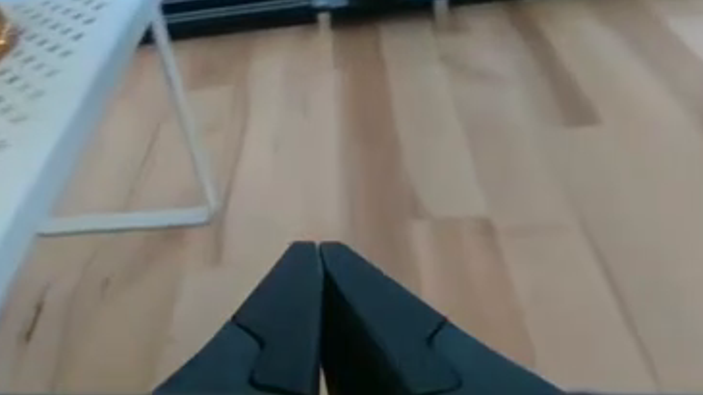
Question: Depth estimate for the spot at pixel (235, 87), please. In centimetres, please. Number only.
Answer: 53.0

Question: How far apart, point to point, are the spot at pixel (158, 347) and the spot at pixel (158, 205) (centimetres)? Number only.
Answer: 12.3

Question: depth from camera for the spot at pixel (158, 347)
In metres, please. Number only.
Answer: 0.317

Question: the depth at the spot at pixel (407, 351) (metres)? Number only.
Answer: 0.070

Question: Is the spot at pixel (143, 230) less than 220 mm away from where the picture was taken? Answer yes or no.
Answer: no

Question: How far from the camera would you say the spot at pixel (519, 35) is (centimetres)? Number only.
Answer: 55.4

